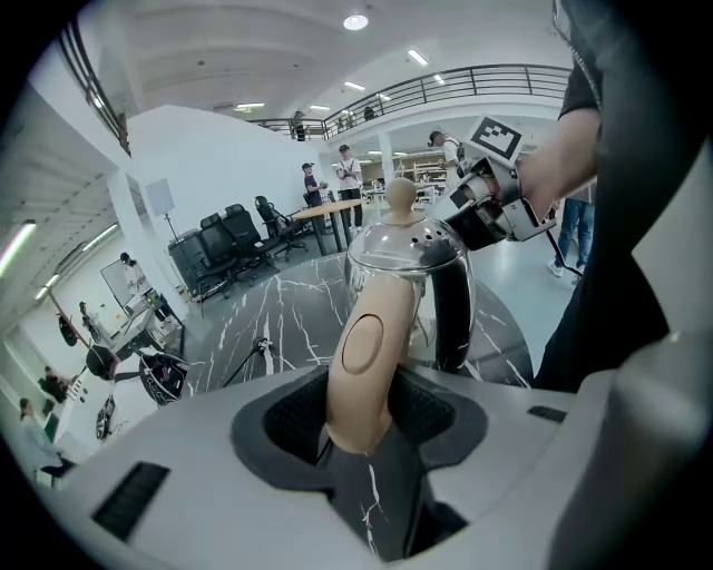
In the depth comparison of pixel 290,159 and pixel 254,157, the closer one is pixel 254,157.
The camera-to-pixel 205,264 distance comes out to 1.99 metres.
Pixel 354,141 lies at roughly 4.22 metres from the camera.
